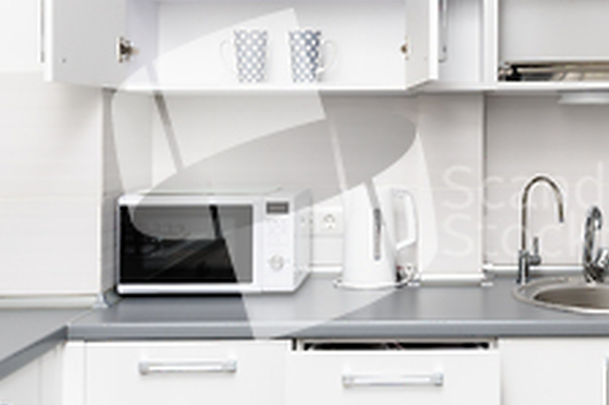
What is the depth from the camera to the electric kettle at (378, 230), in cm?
234.4
